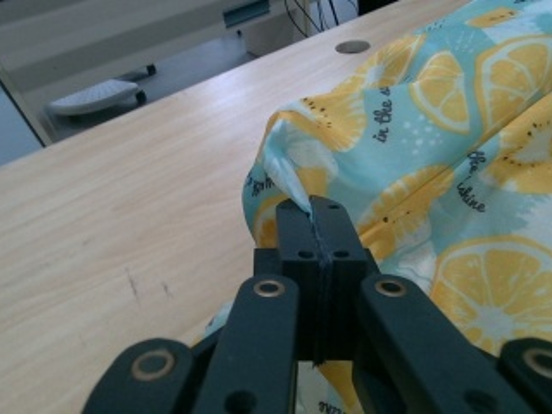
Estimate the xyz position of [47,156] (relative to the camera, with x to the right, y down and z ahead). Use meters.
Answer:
(-0.273, -0.061, 0.439)

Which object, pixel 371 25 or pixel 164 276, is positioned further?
pixel 371 25

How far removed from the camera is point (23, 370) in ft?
0.781

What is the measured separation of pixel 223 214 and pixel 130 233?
0.082m

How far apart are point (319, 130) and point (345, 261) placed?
0.261 ft

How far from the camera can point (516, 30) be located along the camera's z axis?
18.2 centimetres

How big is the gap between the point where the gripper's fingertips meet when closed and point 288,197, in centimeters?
1.3

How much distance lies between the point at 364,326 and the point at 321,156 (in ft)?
0.261

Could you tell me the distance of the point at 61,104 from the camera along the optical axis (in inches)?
68.00

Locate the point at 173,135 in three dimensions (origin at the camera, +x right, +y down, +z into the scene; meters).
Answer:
(-0.119, -0.083, 0.430)

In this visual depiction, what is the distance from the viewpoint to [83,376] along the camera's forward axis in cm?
22.9

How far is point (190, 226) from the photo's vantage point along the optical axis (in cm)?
31.6

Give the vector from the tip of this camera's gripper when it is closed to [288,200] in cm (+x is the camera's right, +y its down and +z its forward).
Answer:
(-0.3, -0.9, 0.8)

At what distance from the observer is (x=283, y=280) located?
0.247 feet

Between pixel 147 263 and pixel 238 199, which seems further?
pixel 238 199

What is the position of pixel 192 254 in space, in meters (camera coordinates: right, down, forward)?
(-0.066, 0.037, 0.293)

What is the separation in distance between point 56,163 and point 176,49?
114.1cm

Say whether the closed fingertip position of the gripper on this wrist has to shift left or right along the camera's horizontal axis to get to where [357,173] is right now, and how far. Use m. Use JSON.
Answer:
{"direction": "right", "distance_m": 0.023}

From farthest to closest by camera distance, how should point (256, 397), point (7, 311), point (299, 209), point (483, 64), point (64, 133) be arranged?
1. point (64, 133)
2. point (7, 311)
3. point (483, 64)
4. point (299, 209)
5. point (256, 397)

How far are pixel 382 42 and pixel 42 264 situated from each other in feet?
1.655

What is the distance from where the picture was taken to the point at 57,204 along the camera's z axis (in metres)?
0.366

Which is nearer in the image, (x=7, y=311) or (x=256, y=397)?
(x=256, y=397)

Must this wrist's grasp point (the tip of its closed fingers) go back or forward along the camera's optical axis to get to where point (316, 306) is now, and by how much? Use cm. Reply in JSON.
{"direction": "back", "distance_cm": 3.0}

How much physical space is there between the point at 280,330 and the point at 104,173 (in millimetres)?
384

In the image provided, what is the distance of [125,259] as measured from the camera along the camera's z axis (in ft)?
0.980

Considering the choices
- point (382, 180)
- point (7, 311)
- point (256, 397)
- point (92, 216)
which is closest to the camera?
point (256, 397)

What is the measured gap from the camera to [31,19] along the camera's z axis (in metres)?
1.105
